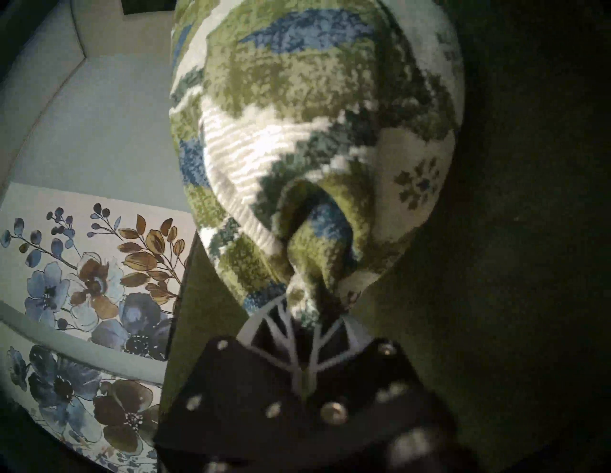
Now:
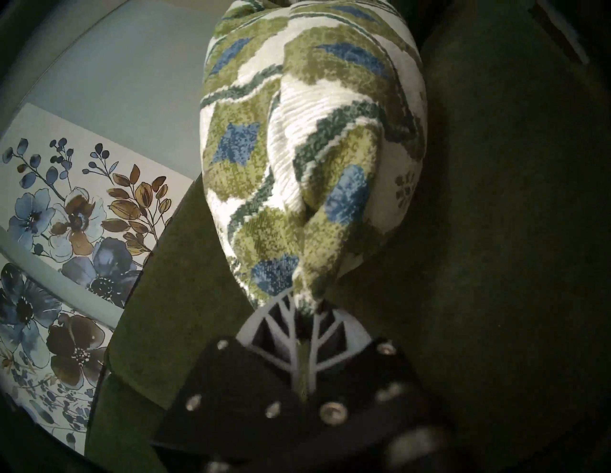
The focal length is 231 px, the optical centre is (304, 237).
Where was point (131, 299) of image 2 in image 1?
[172, 349]
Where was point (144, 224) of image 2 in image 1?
[163, 271]
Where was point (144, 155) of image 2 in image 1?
[144, 203]
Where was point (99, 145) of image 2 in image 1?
[97, 205]
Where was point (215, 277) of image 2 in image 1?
hidden
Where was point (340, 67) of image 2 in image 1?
moved
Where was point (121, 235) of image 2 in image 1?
[143, 287]
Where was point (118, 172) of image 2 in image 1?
[123, 226]
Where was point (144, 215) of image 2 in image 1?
[161, 261]
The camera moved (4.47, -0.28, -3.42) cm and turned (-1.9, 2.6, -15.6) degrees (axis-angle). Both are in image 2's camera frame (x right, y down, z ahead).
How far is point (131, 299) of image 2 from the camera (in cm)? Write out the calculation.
In image 1: (172, 349)
Lens distortion: too large to triangulate
Estimated depth ≈ 56.8 cm
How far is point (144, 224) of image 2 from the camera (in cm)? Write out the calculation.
In image 1: (163, 271)
Lens distortion: too large to triangulate
Estimated depth ≈ 90.2 cm
